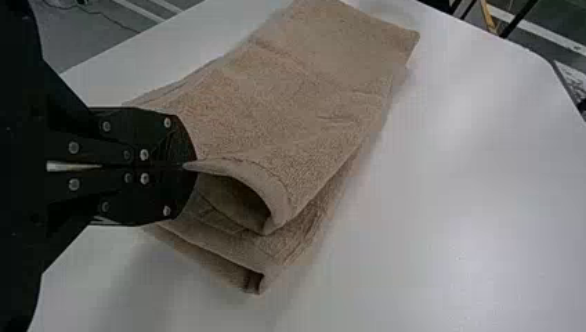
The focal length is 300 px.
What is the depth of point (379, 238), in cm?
22.9
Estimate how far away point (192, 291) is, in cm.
17.0
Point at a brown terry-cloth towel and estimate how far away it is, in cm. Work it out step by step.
Pixel: (281, 107)
Opposite edges: (185, 78), (347, 171)
Span in pixels = √((347 - 185)² + (171 - 78)²) = 187 px
Actual span ≈ 17.1 cm
Depth = focal length · actual span / span in pixels = 300 · 17.1 / 187 = 27.4 cm
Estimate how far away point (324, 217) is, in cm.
22.5
